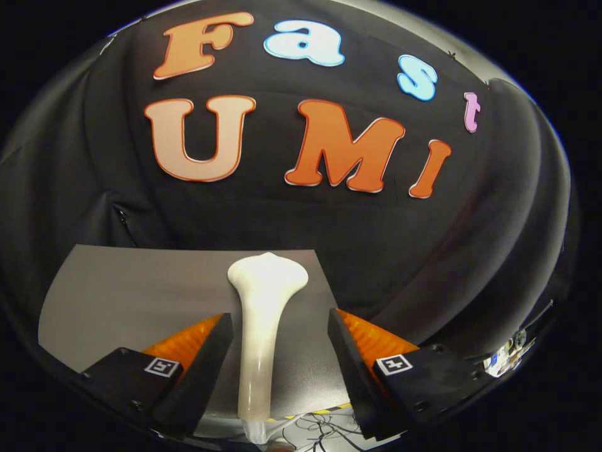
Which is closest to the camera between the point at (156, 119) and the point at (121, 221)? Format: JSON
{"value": "point at (156, 119)"}
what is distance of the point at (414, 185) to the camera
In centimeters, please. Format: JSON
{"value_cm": 76.5}
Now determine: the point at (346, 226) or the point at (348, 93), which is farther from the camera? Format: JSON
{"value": "point at (346, 226)"}
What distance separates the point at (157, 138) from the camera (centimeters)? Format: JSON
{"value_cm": 51.2}
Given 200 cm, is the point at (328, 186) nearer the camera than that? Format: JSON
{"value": true}
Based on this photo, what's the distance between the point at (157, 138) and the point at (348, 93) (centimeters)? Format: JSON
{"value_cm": 68.7}
